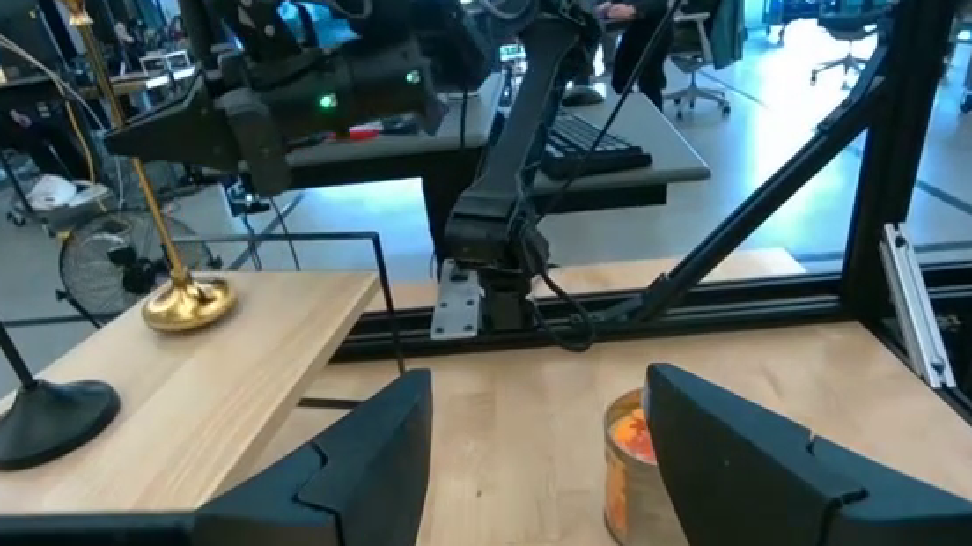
What's the left-right and up-down distance between where the gripper is pointing and the black holder at (60,414)? (Unit: centimeters) Number only. Use signs: + is left and down.
(24.7, 12.0)
The slim gold holder at (189,303): left or right of the hand?
left
Advance the TCP 9 cm along its approach direction: would it remain short of the black holder at (60,414)? Return a boolean.
True
How much farther forward along the gripper's pointing direction is the slim gold holder at (189,303) than the fingertips? (Unit: centimeters) Number only.
29.8
